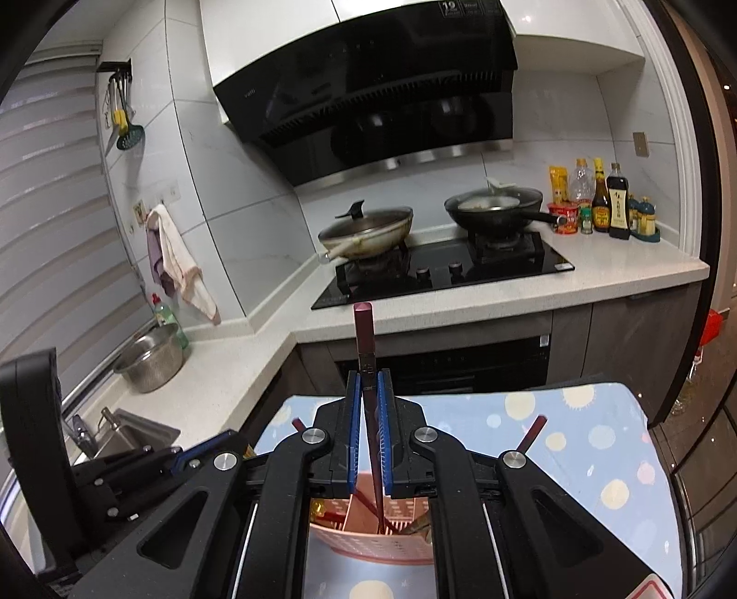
- Which one is closer up, the dark red chopstick near (367,369) or the pink holder near (369,535)?
- the dark red chopstick
- What's the distance from my viewpoint to the point at (271,97)?
- 0.645 m
- Which is closer to where the photo was taken from, the point at (214,407) or the point at (266,176)?
- the point at (214,407)
- Check if the point at (462,502) is closer to camera than the point at (265,176).
- yes
